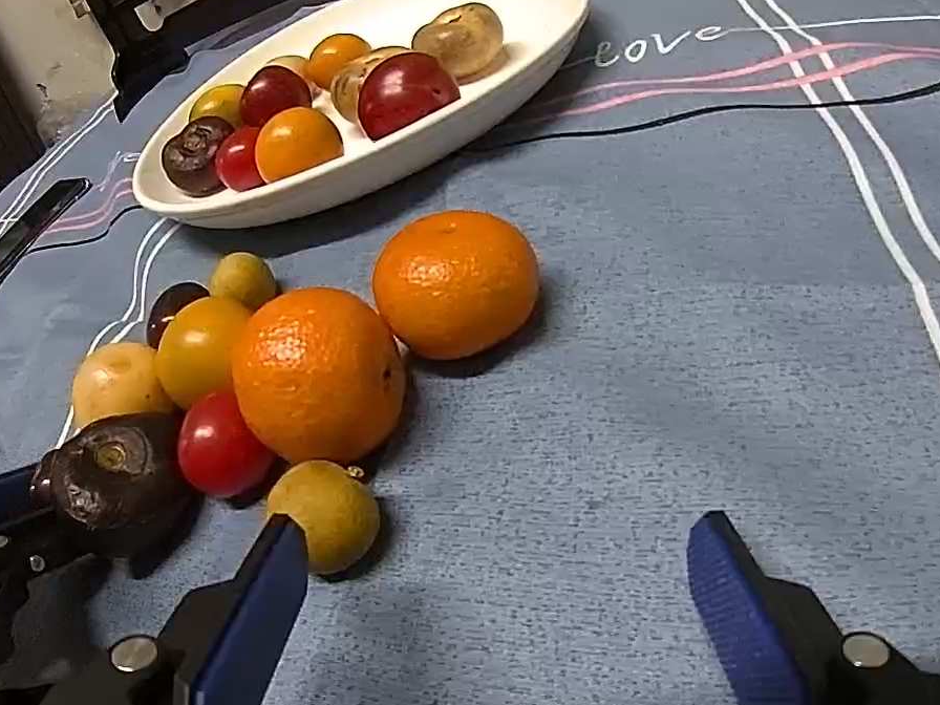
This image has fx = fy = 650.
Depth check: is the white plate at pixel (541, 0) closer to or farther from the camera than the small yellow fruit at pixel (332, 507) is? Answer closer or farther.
farther
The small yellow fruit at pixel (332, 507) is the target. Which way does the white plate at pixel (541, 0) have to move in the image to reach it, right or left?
left
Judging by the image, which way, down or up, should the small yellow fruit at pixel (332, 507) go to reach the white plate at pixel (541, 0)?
up
